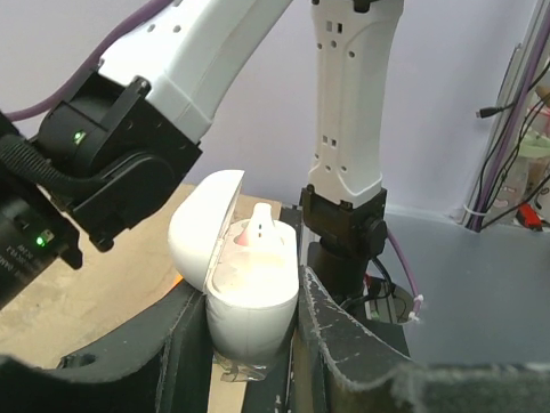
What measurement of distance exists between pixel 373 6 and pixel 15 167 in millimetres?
263

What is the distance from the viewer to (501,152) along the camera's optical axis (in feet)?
2.365

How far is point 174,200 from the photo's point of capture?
714 mm

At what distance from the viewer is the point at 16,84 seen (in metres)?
0.778

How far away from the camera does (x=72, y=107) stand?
245mm

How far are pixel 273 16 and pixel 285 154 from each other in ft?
1.668

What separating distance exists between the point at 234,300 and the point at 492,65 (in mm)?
716

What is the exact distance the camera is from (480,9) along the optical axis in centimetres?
65.0

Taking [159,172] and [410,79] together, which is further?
[410,79]

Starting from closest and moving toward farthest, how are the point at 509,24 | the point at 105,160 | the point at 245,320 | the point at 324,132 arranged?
1. the point at 245,320
2. the point at 105,160
3. the point at 324,132
4. the point at 509,24

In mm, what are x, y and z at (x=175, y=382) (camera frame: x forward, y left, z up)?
(78, 17, -31)

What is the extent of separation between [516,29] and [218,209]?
708 millimetres

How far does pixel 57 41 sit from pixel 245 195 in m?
0.406

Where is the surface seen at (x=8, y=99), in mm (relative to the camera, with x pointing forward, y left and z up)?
(791, 477, 191)

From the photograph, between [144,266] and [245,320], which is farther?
[144,266]

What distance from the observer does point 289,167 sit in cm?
79.2

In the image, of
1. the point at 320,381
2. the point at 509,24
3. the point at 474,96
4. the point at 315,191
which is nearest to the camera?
the point at 320,381

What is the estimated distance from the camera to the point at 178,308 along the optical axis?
0.331ft

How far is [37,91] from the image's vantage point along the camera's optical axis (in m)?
0.779

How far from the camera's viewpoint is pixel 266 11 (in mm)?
269

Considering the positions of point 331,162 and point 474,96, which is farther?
point 474,96

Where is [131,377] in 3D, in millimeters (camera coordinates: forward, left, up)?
(60, 19, -23)

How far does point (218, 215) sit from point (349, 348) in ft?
0.172
